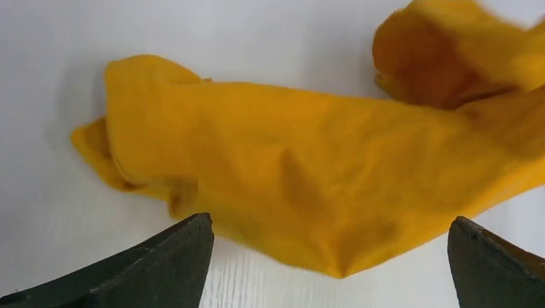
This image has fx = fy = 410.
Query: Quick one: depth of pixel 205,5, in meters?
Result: 0.291 meters
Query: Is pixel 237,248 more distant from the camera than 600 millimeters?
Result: No
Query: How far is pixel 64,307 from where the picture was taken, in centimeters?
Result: 7.3 centimeters
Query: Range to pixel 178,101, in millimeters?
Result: 242 millimeters
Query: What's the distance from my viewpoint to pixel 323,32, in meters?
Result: 0.344 meters
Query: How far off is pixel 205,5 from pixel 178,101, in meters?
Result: 0.087 meters
